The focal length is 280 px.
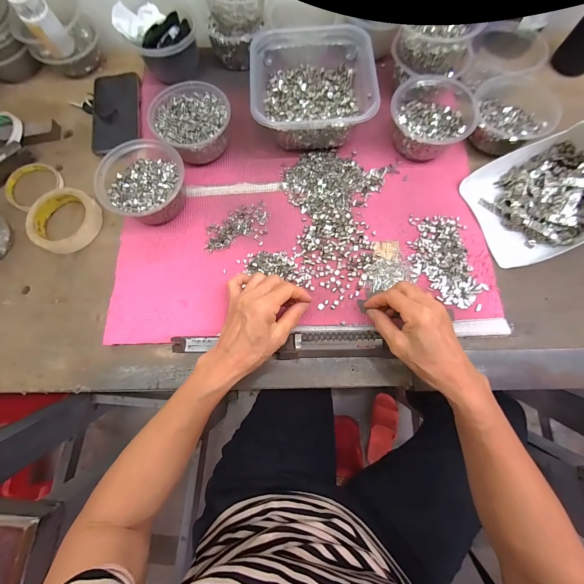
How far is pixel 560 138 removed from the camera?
0.401 metres

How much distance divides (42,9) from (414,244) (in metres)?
0.650

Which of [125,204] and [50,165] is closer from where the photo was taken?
[125,204]

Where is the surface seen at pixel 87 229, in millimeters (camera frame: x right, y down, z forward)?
(-300, -92, 417)

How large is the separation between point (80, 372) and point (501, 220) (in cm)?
61.8

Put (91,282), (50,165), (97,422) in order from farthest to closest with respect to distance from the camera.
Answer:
(97,422), (50,165), (91,282)

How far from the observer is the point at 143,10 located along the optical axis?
449 mm

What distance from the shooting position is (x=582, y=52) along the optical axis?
467 mm

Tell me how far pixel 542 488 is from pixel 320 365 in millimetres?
243

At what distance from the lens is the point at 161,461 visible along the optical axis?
29.5 cm

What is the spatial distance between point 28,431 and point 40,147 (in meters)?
0.600

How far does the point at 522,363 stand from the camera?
0.359m

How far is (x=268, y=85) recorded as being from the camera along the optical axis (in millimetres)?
448

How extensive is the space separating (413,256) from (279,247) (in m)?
0.187

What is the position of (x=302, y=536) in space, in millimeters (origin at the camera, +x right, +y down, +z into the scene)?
(12, 294, 342)

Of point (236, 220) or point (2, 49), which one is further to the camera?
point (2, 49)

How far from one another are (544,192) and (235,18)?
0.514m

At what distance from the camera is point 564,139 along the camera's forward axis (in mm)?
399

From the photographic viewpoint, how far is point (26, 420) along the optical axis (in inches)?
26.09

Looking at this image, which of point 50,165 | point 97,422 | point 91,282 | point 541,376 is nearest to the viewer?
point 541,376

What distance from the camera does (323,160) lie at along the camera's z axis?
0.433 m

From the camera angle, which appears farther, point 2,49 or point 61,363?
point 2,49

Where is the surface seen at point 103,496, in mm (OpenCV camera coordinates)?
(-187, 203, 282)
